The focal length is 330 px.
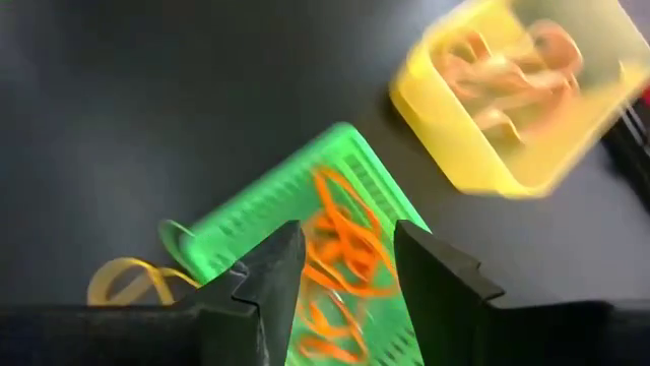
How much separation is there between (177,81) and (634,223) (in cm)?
42.9

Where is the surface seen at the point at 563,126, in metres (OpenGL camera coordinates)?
(0.195, 0.044, -0.266)

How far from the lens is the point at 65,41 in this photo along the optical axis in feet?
0.69

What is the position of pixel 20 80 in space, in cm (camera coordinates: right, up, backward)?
(-18.6, 6.1, -20.1)

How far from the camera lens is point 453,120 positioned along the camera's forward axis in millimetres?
215

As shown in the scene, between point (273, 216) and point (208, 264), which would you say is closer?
point (208, 264)

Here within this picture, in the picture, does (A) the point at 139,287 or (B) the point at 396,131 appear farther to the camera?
(B) the point at 396,131

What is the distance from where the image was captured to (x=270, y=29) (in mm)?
250

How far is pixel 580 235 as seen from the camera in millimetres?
299

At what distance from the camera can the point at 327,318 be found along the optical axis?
21.7 cm

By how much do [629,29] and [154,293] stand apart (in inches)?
15.93

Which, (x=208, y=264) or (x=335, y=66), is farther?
(x=335, y=66)

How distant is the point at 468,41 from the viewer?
27.8cm

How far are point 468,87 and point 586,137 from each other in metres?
0.09

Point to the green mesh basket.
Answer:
(266, 208)

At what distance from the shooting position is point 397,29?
0.28 metres

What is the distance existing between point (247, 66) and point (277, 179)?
10.8cm

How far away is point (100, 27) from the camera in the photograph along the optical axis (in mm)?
217
